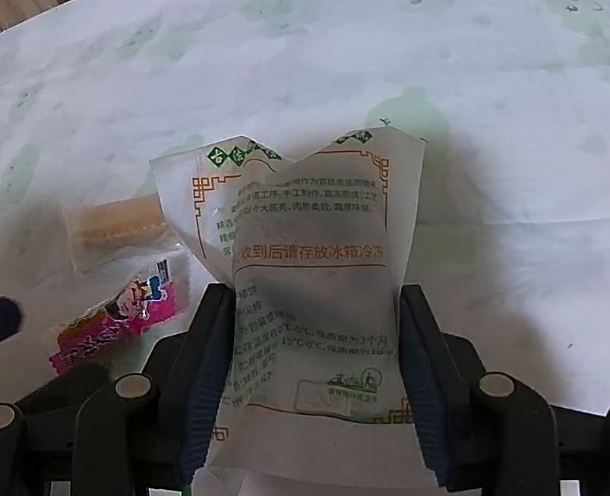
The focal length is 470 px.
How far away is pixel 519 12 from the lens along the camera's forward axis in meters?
0.233

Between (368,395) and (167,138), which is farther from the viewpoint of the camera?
(167,138)

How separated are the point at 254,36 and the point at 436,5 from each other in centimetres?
12.7

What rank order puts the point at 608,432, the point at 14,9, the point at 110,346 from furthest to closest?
the point at 14,9
the point at 110,346
the point at 608,432

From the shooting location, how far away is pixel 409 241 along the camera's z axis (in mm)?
123

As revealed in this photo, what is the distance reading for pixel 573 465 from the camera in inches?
2.66

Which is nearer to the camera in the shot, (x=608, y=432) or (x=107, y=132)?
(x=608, y=432)

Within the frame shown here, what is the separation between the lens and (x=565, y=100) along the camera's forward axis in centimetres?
18.9

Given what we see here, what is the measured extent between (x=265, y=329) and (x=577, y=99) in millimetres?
180

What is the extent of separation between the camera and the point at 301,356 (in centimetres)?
11.7

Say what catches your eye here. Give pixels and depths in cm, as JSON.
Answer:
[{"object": "white pouch", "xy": [317, 262], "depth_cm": 11.7}, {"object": "table", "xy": [583, 270], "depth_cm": 14.6}]

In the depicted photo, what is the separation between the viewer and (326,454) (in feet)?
0.364

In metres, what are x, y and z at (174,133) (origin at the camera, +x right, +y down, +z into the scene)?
(-0.078, -0.066, 0.262)

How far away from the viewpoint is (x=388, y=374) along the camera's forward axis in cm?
11.5

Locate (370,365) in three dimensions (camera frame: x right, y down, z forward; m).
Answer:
(0.016, 0.030, 0.115)

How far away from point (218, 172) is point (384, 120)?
11.4cm

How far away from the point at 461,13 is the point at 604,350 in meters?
0.215

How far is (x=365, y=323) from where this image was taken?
0.115 m
